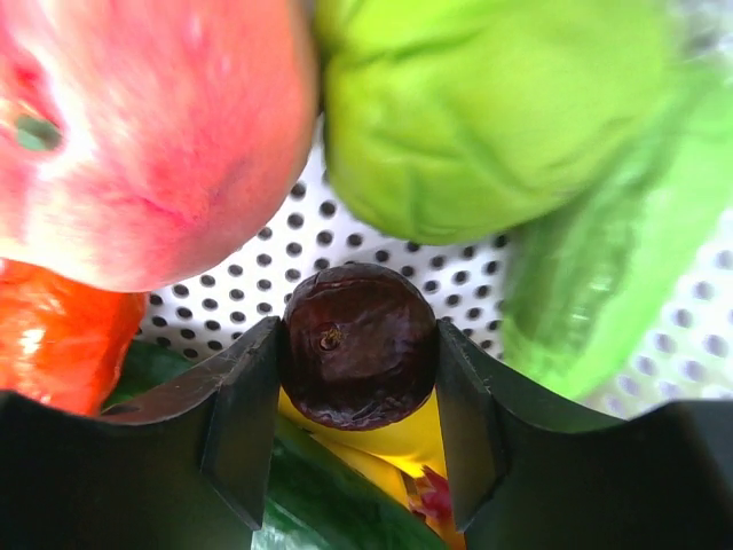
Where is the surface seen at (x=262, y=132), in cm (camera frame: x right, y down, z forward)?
(-1.7, -2.2, 7.1)

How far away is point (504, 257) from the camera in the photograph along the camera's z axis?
0.547 ft

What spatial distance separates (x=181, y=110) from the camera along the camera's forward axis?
62 mm

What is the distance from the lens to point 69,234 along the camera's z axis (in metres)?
0.07

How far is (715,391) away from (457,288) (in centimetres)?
8.5

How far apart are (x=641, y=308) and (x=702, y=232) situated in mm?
25

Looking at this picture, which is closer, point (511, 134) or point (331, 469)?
point (511, 134)

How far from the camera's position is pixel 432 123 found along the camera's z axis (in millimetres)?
70

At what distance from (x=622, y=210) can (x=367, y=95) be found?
0.236 feet

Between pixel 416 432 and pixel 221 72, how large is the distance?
0.07 m

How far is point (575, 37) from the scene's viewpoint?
2.59 inches

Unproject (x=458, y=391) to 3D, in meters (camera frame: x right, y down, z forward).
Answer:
(0.017, 0.022, 0.085)

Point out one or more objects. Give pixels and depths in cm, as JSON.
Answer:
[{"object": "green vegetable", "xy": [481, 115], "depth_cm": 6.9}, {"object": "small dark brown round fruit", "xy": [357, 345], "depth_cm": 11.5}]

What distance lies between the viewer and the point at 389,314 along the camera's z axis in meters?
0.12

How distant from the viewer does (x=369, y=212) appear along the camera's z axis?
0.304 feet

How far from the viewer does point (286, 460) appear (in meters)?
0.08

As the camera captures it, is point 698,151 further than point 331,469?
No

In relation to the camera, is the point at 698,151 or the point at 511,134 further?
the point at 698,151
